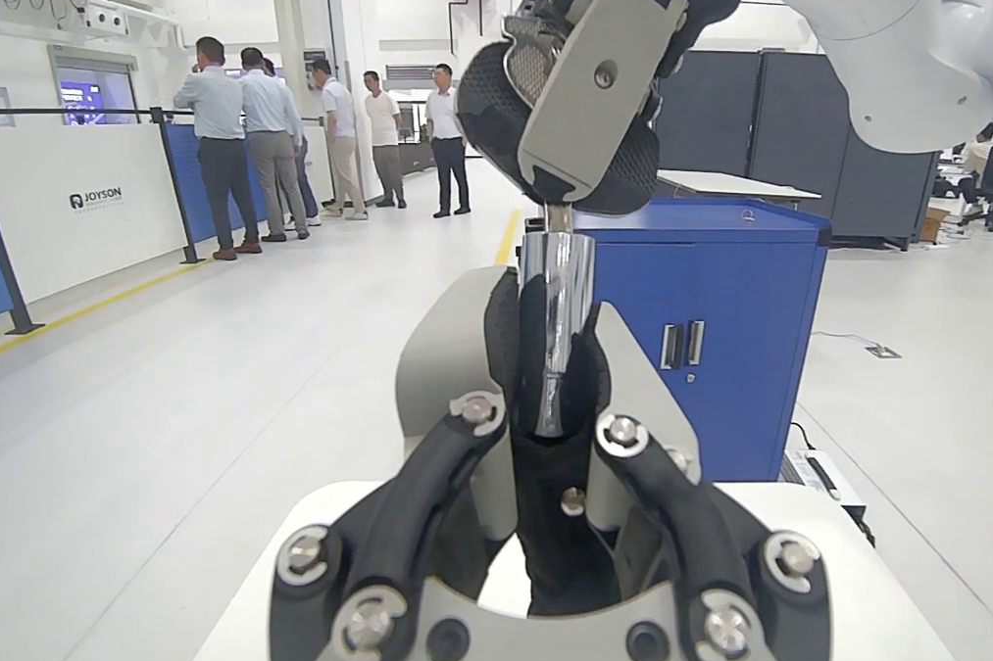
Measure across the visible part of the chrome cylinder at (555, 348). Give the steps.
Real size: about 5.5 cm
Endpoints: (553, 437), (558, 216)
Size in pixels = sqrt((558 - 553)^2 + (437 - 216)^2) = 221 px
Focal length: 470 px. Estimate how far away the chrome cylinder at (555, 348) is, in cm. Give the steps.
Distance from the camera = focal length * real size / size in pixels = 470 * 5.5 / 221 = 11.7 cm
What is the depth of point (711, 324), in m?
1.067
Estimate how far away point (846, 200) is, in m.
3.980
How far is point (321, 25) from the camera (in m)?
4.740
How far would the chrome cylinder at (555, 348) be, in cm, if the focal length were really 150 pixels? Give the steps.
Distance from the camera = focal length * real size / size in pixels = 150 * 5.5 / 221 = 3.7 cm
